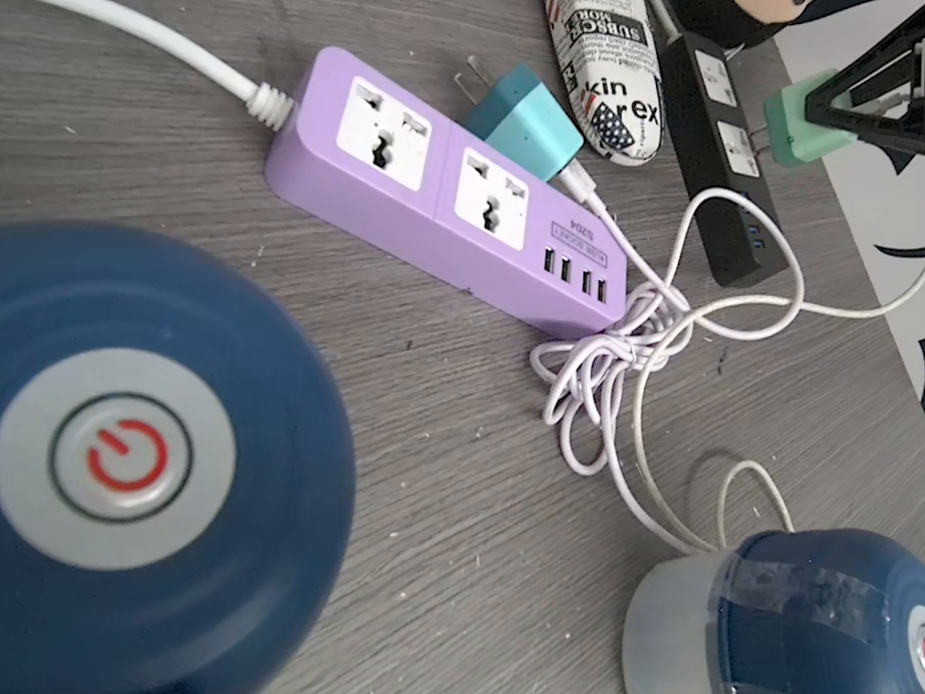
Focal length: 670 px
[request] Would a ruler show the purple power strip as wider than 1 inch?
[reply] Yes.
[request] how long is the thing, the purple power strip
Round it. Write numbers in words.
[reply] Six inches.
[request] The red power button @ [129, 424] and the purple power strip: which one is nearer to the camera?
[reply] The red power button.
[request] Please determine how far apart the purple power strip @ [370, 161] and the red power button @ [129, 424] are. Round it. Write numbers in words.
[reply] Seven inches.
